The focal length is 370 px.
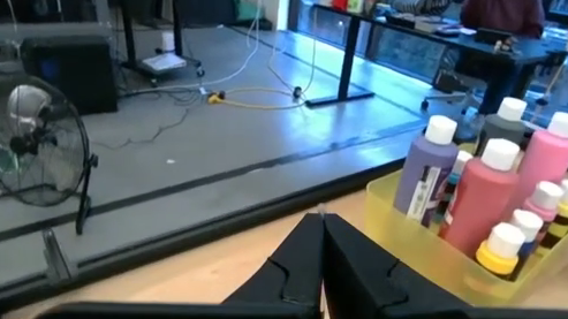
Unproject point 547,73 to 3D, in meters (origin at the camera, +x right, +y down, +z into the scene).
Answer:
(1.462, -0.478, 2.049)

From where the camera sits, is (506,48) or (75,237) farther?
(506,48)

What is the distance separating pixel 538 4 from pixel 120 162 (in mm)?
2935

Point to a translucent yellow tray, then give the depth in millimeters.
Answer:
(454,264), 363 millimeters

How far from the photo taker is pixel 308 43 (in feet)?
15.988

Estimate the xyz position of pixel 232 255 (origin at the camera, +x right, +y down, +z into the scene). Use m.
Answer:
(-0.058, 0.108, 0.418)

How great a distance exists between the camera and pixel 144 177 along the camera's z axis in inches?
78.42

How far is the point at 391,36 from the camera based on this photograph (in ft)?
13.460

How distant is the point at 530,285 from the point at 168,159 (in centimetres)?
200.4

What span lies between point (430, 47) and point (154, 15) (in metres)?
2.908

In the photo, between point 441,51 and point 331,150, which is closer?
point 331,150

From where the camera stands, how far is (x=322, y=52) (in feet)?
14.797

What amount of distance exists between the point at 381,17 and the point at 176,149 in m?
1.529

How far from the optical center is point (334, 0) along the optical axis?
8.581 ft

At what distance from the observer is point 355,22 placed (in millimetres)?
2882

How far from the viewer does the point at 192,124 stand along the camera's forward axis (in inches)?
101.52

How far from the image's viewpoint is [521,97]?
208.6 cm
